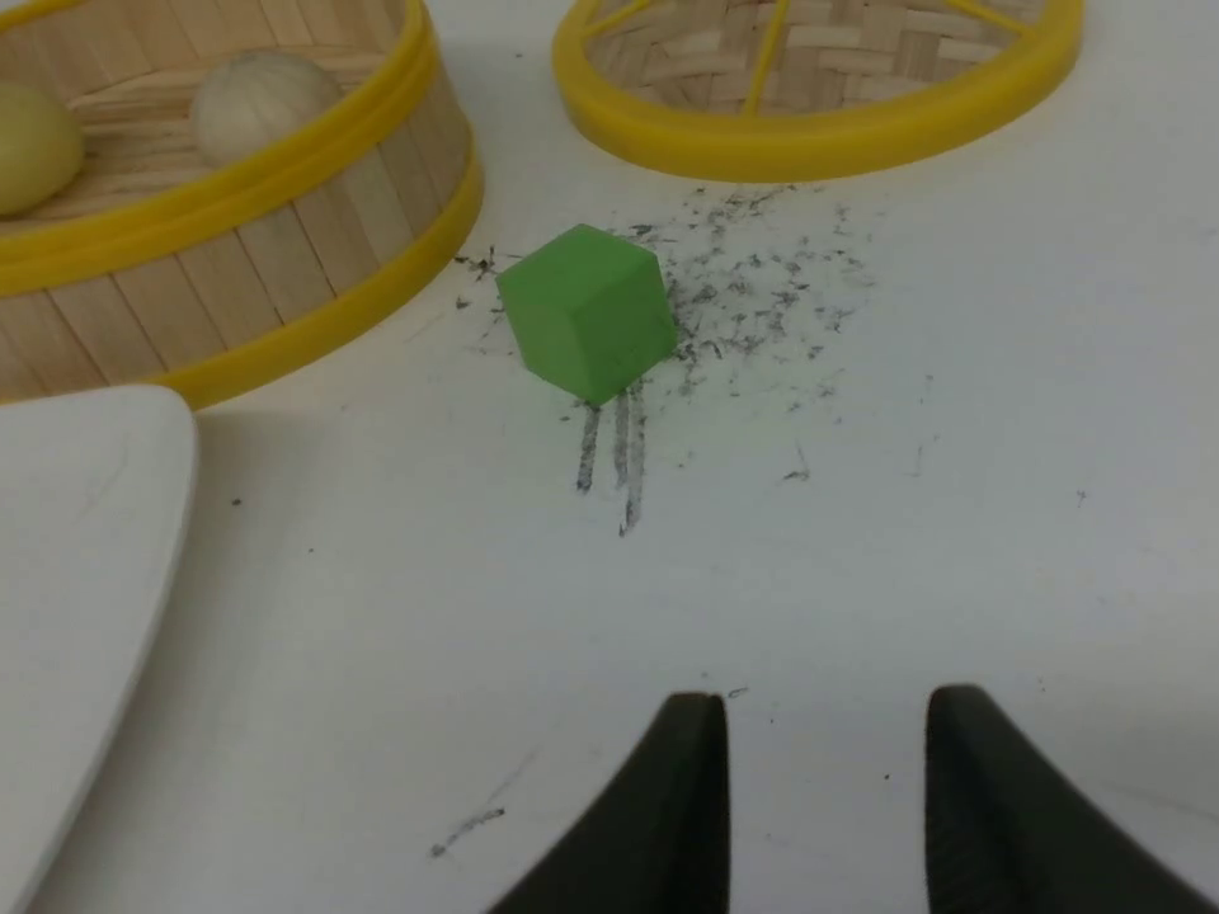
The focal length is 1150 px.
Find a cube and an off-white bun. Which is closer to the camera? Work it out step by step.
Cube: pixel (587, 311), depth ≈ 31.4 cm
Off-white bun: pixel (263, 103), depth ≈ 37.2 cm
Compare the depths: 31.4 < 37.2
Answer: cube
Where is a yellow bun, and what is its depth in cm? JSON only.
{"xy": [3, 149], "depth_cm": 38.6}
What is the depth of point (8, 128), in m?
0.39
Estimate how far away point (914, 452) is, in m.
0.30
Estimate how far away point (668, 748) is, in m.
0.10
